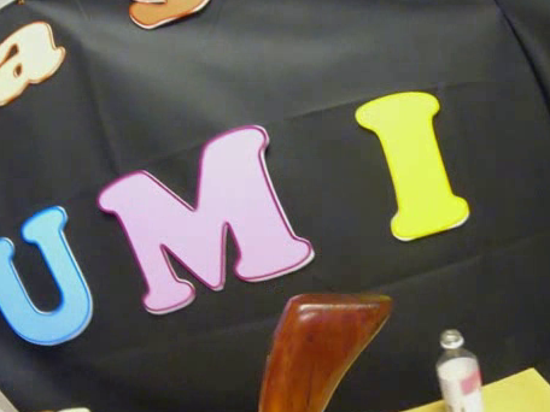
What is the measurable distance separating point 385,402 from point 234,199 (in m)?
0.564

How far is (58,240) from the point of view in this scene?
0.739m

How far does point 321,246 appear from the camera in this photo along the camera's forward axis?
701mm

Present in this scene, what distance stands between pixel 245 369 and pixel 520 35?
3.396 feet

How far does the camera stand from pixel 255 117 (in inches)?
27.99

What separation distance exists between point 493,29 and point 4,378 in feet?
5.026

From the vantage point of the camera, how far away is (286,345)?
0.333 ft

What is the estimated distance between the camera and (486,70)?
26.95 inches

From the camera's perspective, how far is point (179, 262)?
72.2 cm

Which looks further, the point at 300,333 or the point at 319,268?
the point at 319,268

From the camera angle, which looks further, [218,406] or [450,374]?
[218,406]

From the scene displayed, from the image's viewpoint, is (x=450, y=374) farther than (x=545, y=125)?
No

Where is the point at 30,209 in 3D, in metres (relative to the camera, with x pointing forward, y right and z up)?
(0.742, -0.541, 0.018)

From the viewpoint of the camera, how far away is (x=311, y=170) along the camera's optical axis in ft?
2.306

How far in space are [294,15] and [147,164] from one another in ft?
1.488

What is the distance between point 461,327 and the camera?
2.223 ft

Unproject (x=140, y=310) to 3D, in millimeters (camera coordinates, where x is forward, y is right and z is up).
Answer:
(729, -276, -232)
